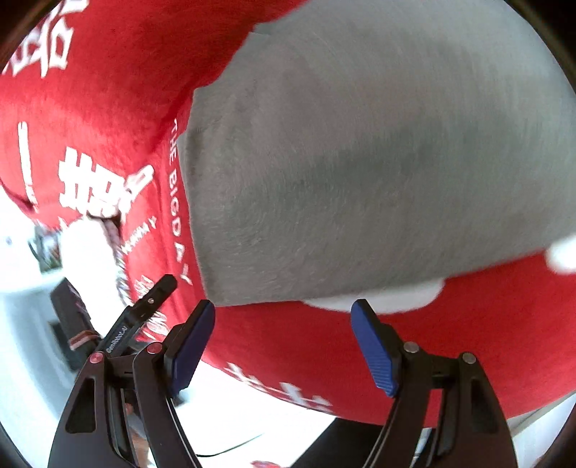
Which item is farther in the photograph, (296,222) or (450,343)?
(296,222)

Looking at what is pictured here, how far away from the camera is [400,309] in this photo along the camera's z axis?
0.384 feet

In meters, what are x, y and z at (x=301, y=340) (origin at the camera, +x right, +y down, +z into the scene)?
(0.016, 0.084, 0.181)

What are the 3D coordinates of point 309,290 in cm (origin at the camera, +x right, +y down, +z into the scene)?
(1.8, 3.2, 15.5)

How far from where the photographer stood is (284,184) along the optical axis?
152 millimetres

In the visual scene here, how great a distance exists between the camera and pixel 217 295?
222mm

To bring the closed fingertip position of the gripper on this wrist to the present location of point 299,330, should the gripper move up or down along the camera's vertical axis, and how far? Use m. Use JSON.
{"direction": "down", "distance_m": 0.037}

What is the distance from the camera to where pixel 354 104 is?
114 mm

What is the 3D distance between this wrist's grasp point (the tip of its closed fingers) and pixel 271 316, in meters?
0.075

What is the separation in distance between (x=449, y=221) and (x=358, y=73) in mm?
109

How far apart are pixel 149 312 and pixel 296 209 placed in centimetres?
15.3

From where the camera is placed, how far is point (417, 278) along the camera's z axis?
10.7cm

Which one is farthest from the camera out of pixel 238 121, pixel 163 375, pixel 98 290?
pixel 98 290

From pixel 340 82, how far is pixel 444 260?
131 mm

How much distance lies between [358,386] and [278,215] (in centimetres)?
15.7

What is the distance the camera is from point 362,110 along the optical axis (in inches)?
4.39

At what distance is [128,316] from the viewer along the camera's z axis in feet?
0.497

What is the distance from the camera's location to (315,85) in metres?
0.133

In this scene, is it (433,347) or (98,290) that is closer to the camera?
(433,347)

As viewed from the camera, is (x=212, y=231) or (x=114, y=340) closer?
(x=114, y=340)

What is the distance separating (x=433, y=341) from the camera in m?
0.104

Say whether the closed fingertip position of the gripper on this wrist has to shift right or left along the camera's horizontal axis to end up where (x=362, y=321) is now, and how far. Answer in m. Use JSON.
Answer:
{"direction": "right", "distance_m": 0.037}

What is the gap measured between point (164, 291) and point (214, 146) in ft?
0.494

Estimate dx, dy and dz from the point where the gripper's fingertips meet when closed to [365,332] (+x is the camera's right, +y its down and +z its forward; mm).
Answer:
(38, 5, -36)

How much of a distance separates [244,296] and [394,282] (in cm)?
13.2

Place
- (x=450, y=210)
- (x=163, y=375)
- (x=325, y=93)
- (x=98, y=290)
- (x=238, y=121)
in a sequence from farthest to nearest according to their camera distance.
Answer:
1. (x=98, y=290)
2. (x=238, y=121)
3. (x=325, y=93)
4. (x=450, y=210)
5. (x=163, y=375)

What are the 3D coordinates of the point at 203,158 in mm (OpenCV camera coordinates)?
(-86, -92, 215)
